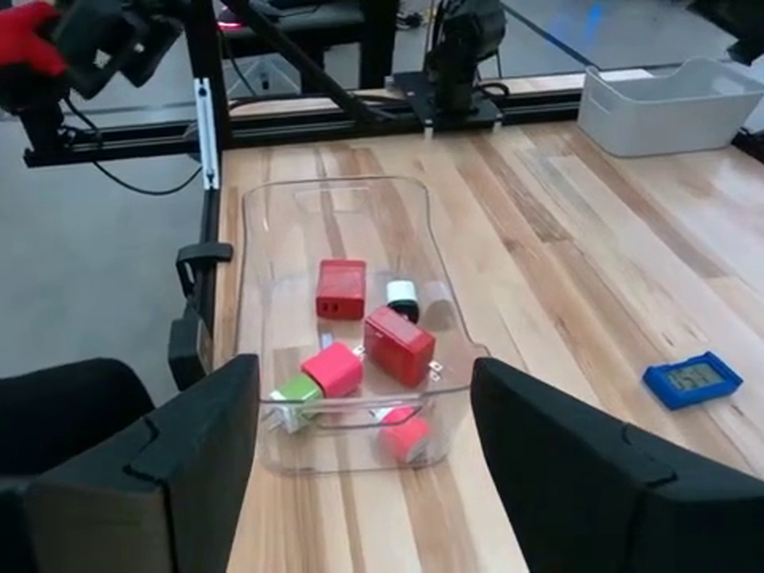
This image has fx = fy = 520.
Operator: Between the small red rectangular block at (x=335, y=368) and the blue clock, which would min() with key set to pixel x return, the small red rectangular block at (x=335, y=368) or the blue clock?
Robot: the small red rectangular block
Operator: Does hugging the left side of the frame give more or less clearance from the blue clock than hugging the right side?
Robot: more
